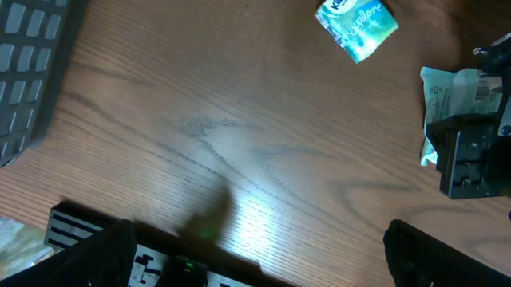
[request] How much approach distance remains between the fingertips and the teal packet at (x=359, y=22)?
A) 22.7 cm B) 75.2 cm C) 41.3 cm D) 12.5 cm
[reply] A)
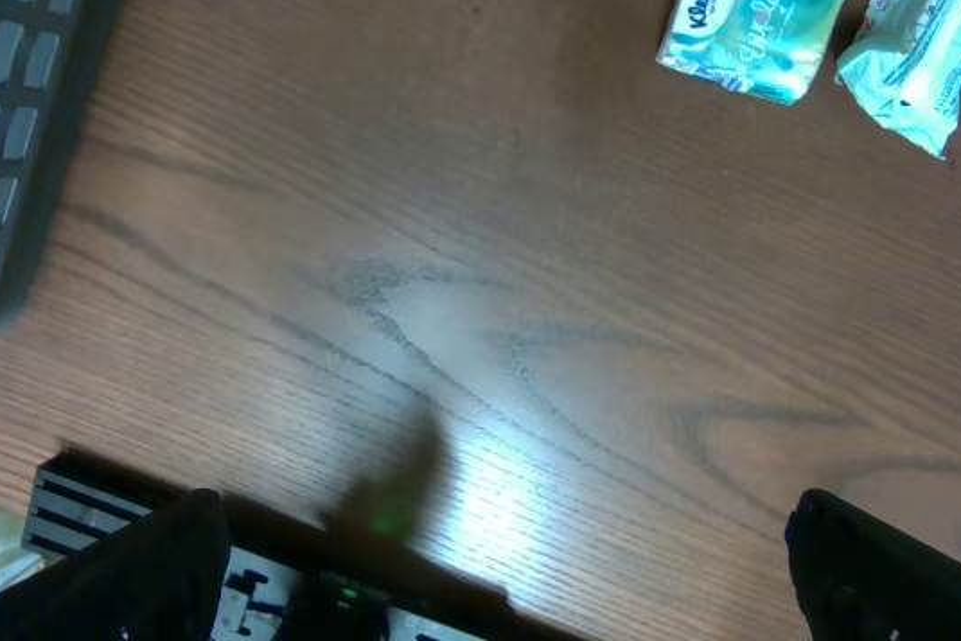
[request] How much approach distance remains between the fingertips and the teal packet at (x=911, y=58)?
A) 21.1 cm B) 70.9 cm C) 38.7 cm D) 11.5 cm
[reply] A)
